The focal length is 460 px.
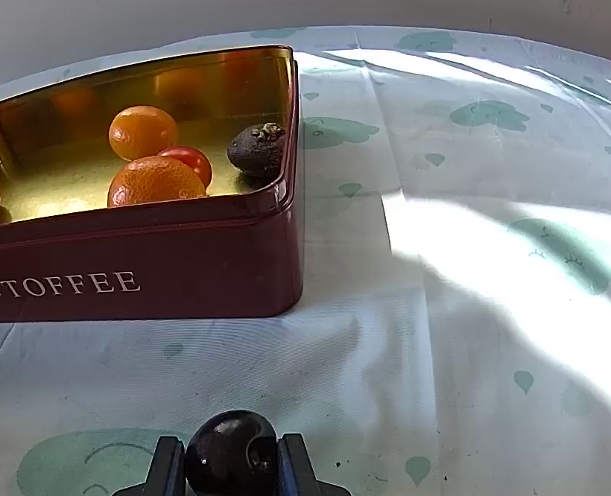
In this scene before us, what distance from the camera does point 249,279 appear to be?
0.151m

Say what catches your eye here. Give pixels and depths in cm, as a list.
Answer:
- dark plum (232, 470): 9.9 cm

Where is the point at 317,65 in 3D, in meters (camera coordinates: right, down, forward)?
(0.015, -0.158, 0.376)

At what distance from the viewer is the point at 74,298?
0.156 meters

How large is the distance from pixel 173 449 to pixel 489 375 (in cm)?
10.1

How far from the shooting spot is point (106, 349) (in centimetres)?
15.4

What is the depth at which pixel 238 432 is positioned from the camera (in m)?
0.105

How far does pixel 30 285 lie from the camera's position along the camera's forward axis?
0.152 meters

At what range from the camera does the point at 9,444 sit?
0.400 feet

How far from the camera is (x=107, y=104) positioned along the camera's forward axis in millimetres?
285

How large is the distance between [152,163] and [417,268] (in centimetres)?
11.4

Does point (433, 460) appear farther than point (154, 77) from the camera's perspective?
No

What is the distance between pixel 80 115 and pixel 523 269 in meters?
0.288

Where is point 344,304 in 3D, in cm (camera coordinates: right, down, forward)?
(1.4, 2.0, 16.5)

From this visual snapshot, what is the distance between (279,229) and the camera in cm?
14.3

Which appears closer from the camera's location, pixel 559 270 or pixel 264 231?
pixel 264 231

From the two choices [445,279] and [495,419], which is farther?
[445,279]

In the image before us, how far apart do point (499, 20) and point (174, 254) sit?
0.609 m
